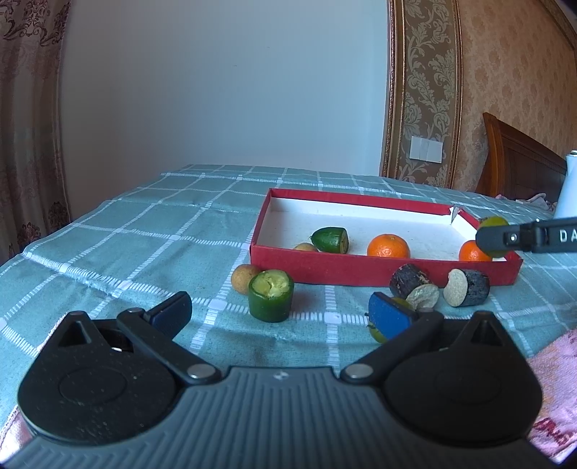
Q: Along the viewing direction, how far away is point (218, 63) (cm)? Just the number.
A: 78.1
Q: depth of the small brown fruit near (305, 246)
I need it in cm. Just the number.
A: 24.2
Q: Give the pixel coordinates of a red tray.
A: (361, 268)
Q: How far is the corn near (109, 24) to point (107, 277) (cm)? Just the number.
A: not in this picture
